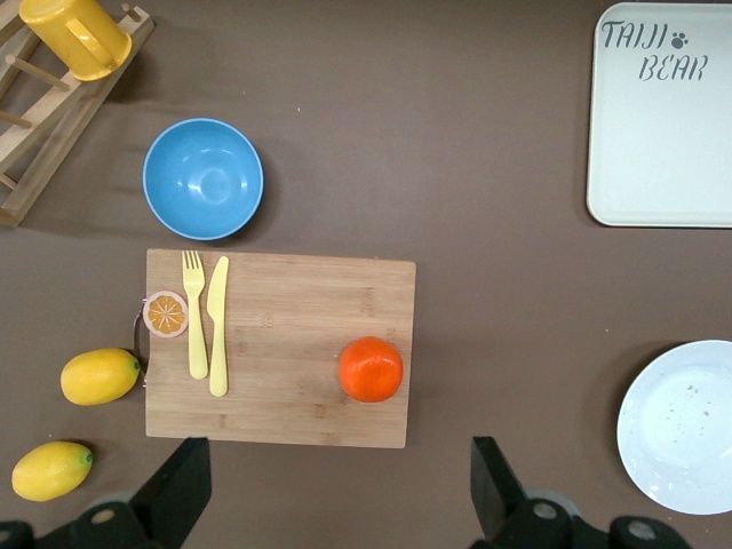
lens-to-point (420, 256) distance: 0.56 m
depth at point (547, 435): 0.58 m
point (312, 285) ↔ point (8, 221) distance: 0.37 m
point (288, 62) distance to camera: 0.53 m
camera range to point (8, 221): 0.52 m
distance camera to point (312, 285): 0.55 m
